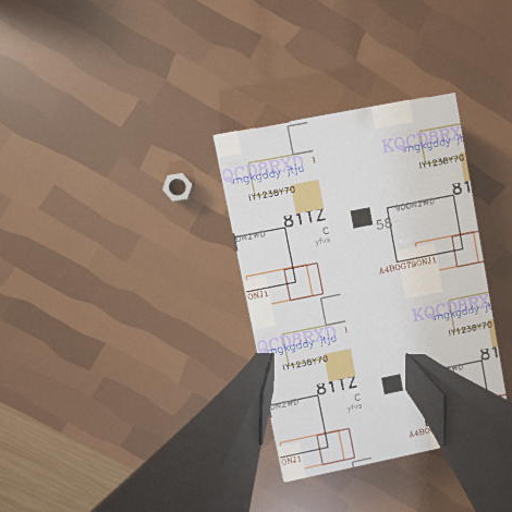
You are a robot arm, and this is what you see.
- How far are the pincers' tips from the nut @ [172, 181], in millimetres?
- 172 millimetres.
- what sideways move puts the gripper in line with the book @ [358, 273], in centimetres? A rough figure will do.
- Right by 2 centimetres.
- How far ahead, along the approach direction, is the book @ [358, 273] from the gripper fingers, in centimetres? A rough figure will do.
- 10 centimetres.
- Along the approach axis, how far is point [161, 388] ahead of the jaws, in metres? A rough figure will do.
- 0.12 metres.
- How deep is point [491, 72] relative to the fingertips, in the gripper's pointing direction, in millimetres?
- 129 millimetres.
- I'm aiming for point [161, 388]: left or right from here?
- Left.
